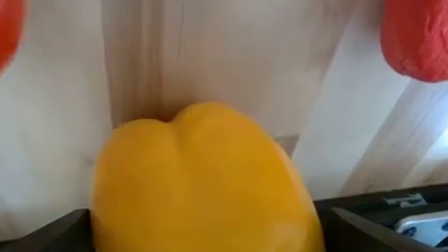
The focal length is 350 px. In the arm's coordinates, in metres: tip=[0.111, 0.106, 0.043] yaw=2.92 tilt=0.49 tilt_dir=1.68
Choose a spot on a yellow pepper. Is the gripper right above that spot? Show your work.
Yellow pepper: pixel (206, 218)
Going straight down, the gripper lands at: (211, 226)
Gap right in the image ~ -0.005 m
Gap up in the image ~ 0.024 m
Image right, in the arm's axes = (cos(yaw), sin(yaw)) = (cos(2.92), sin(2.92)) = (-0.976, 0.220)
Image up, in the arm's axes = (-sin(yaw), cos(yaw)) = (-0.220, -0.976)
Move = gap right * image right + gap up * image up = -0.005 * (-0.976, 0.220) + 0.024 * (-0.220, -0.976) = (0.000, -0.025) m
Target = tip + move = (0.111, 0.106) + (0.000, -0.025) = (0.111, 0.081) m
Distance to move = sqrt(0.000**2 + (-0.025)**2) = 0.025 m
Lined up (within 0.02 m)? 0.025 >= 0.02, so no
